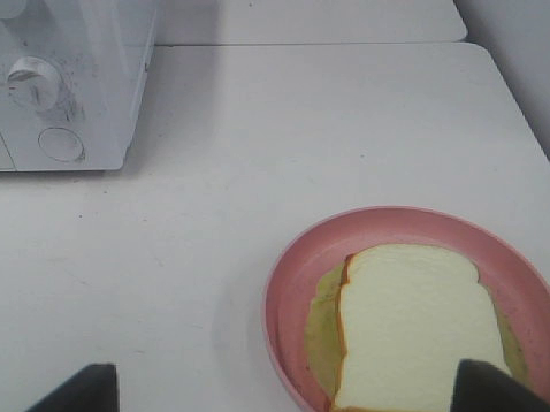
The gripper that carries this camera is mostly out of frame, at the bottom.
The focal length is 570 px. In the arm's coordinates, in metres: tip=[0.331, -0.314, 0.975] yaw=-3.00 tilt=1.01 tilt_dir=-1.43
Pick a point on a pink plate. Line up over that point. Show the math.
Pink plate: at (297, 289)
Going straight down, the gripper lands: below the picture
Gap right in the picture ~ 0.018 m
Gap up in the picture ~ 0.192 m
Picture right, in the arm's axes = (cos(yaw), sin(yaw)) = (cos(-3.00), sin(-3.00)) = (-0.990, -0.141)
Picture up, in the arm's axes = (-sin(yaw), cos(yaw)) = (0.141, -0.990)
Move = gap right * picture right + gap up * picture up = 0.018 * (-0.990, -0.141) + 0.192 * (0.141, -0.990) = (0.009, -0.193) m
New position = tip + move = (0.331, -0.314) + (0.009, -0.193) = (0.340, -0.507) m
Distance to move = sqrt(0.009**2 + (-0.193)**2) = 0.193 m
Lined up before the move (within 0.02 m)? 0.193 >= 0.02, so no
